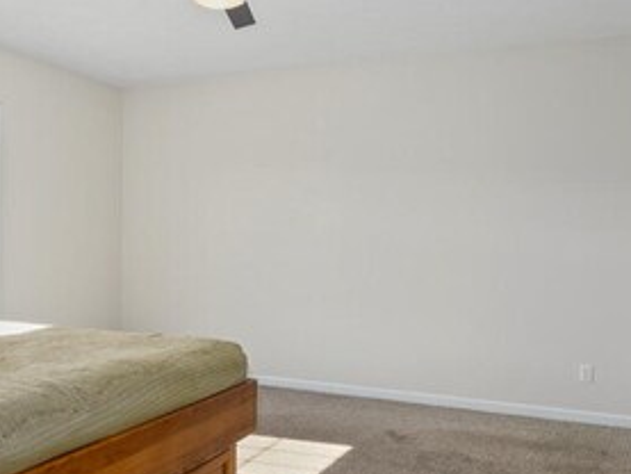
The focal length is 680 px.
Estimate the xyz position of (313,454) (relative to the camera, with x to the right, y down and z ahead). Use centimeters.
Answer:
(-2, 121, 375)

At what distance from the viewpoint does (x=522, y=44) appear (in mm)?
4814

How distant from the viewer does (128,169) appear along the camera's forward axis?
598 cm

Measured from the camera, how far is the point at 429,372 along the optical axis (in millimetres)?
5022

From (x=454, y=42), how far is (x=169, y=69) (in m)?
2.19

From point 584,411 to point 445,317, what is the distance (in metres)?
1.08

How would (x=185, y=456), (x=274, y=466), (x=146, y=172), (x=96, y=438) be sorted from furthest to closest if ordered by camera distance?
(x=146, y=172), (x=274, y=466), (x=185, y=456), (x=96, y=438)

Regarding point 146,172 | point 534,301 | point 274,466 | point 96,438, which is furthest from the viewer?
point 146,172

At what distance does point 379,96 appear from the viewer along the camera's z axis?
17.1 feet

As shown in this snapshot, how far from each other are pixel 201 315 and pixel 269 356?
0.70 meters

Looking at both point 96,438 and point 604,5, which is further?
point 604,5

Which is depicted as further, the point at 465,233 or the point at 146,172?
the point at 146,172

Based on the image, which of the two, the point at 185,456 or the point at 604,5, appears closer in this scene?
the point at 185,456

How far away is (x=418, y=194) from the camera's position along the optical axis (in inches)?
201

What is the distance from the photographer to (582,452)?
3.99 m

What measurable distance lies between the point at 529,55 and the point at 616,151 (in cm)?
86

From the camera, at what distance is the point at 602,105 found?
4.68 meters

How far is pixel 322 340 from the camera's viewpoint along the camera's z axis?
533 cm

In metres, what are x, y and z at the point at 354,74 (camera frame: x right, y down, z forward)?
(0.27, -1.23, 5.29)

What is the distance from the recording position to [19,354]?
2.31 metres

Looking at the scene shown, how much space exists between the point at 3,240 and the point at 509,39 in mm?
3751

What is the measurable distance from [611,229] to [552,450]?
1526 millimetres

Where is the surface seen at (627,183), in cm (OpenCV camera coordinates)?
(198, -33, 461)
